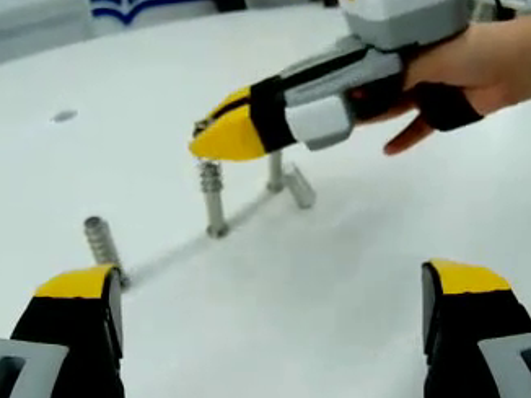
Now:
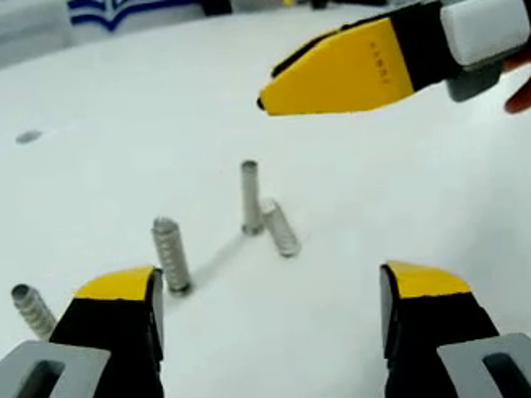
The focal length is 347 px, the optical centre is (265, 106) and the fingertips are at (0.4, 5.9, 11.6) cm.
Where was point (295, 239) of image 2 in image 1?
[312, 192]
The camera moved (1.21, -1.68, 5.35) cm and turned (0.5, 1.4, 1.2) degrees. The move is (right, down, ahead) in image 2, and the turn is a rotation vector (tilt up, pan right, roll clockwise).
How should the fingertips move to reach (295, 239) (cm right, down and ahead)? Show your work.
Match in image 1: (312, 192)
Lens distortion: too large to triangulate
Depth by eye ≈ 22.8 cm
Right of the camera ≈ 2.1 cm
Down from the camera ≈ 9.2 cm
From the fingertips = (right, down, depth) - fingertips = (2.1, 9.2, 22.8) - (0.4, 5.9, 11.6) = (1.7, 3.3, 11.2) cm
Between the fingers? no
